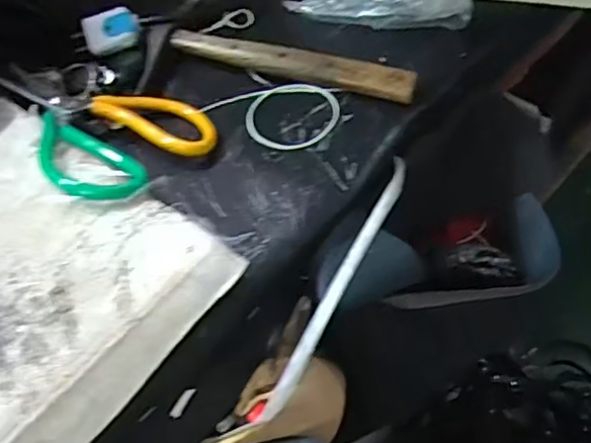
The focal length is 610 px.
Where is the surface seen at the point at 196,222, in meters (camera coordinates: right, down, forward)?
(-0.064, 0.000, 0.398)

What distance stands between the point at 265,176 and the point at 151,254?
4.25 inches

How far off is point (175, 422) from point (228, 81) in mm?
283

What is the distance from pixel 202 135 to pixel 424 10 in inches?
8.18

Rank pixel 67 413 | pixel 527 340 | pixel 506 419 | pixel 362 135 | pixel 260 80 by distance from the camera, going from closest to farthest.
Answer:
pixel 67 413 → pixel 362 135 → pixel 260 80 → pixel 506 419 → pixel 527 340

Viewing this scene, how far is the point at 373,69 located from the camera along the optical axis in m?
0.478

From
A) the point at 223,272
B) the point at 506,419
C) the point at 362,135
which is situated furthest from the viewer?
the point at 506,419

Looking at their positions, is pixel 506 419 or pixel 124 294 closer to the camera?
pixel 124 294

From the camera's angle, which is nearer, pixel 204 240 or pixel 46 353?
pixel 46 353

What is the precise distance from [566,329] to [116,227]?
35.47 inches

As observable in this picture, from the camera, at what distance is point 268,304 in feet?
1.379

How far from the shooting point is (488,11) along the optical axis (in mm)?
524

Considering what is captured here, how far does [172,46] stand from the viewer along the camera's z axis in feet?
1.725

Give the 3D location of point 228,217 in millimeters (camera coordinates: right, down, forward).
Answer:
(-47, -2, 429)

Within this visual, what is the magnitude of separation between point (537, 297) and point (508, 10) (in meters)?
0.658

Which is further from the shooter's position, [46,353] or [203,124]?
[203,124]

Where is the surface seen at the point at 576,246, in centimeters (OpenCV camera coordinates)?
(53.5, 4.7, 112.9)

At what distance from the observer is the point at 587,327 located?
1.055 meters

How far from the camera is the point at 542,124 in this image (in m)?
1.009

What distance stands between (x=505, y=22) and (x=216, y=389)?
397 mm

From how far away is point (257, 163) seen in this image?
0.457 meters

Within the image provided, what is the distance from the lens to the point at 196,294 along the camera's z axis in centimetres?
37.3

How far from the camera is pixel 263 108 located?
490mm
